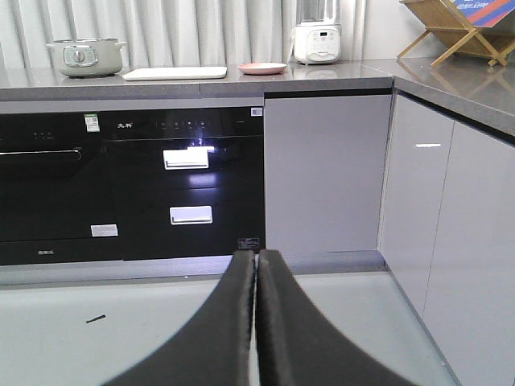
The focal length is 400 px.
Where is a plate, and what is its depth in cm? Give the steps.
Pixel: (251, 68)
Opposite edges: (238, 68), (284, 68)
Span in pixels = 284 − 238 = 46 px
Real span ≈ 17.8 cm
Distance = focal length × real span / span in pixels = 400 × 17.8 / 46 = 154.8 cm
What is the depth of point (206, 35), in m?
1.937
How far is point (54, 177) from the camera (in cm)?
146.3
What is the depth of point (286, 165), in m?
1.515
